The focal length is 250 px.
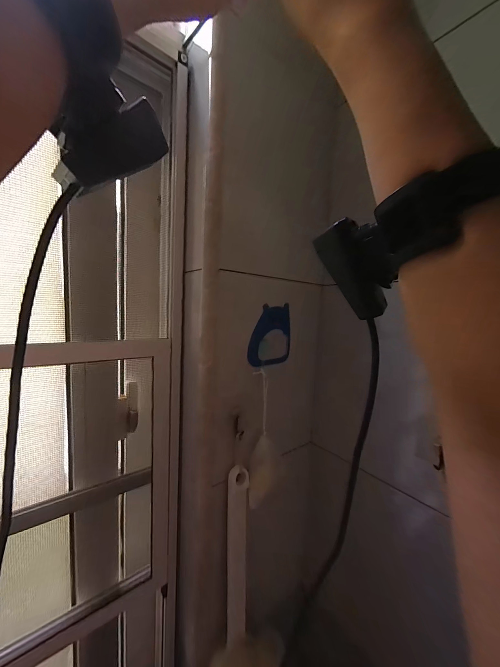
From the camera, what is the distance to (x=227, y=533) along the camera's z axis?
0.377m

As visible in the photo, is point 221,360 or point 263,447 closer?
point 221,360

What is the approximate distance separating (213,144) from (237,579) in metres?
0.607

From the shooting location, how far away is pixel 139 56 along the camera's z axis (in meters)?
0.341

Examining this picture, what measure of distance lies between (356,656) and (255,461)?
1.331 ft

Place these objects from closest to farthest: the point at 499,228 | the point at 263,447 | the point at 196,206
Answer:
the point at 499,228
the point at 196,206
the point at 263,447

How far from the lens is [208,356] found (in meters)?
0.340

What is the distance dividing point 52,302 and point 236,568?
45.7 cm

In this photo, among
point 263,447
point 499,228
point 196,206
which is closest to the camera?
point 499,228

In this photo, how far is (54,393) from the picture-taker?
13.50 inches

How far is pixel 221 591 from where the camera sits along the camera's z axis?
0.376m

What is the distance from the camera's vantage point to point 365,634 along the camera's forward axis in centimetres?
43.7

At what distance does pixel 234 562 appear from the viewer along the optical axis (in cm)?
38.0

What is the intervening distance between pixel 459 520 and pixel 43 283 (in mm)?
430

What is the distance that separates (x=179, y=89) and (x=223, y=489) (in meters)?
0.558

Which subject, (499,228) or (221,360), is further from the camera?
(221,360)

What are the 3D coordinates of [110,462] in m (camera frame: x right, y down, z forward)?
(-0.206, 0.191, 0.376)

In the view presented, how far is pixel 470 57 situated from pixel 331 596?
85.2cm

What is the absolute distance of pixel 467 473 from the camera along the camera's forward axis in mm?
136

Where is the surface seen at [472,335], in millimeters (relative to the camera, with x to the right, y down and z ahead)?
(142, 2, 162)

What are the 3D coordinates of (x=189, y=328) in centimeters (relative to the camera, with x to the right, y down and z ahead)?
(-8.9, -0.8, 37.3)

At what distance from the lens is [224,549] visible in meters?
0.376

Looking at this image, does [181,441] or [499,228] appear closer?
[499,228]
